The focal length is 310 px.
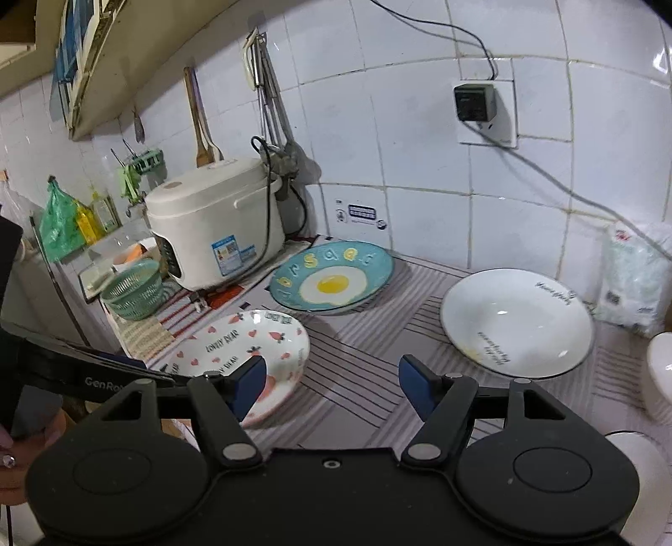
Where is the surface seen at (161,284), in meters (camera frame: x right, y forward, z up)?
(-0.335, 0.551, 0.007)

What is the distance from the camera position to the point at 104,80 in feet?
1.856

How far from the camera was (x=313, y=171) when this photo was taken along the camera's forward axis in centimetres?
58.4

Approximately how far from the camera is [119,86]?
68.6 centimetres

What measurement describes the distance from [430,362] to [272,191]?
408mm

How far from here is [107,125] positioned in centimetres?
111.9

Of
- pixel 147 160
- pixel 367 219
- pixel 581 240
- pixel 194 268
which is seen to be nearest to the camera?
pixel 581 240

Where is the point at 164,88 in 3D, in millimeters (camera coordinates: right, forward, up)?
(-535, 742, 636)

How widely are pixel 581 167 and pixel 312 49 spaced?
1.502 feet

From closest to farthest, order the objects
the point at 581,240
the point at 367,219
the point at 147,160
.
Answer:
the point at 581,240 → the point at 367,219 → the point at 147,160

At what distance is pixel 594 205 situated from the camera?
29.2cm

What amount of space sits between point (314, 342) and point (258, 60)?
520 millimetres

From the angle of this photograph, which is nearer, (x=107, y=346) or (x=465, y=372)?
(x=465, y=372)

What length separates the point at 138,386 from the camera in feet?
0.252

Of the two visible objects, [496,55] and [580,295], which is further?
[580,295]

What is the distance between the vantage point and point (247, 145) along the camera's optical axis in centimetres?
65.6

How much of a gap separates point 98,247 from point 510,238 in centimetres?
161.7

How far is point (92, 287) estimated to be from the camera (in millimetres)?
684

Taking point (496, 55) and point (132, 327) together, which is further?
point (132, 327)

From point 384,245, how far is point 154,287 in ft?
1.449

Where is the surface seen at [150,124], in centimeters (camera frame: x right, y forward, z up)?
(-68.4, 91.6, 61.9)

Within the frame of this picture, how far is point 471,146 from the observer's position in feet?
1.220

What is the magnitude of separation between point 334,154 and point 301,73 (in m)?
0.169
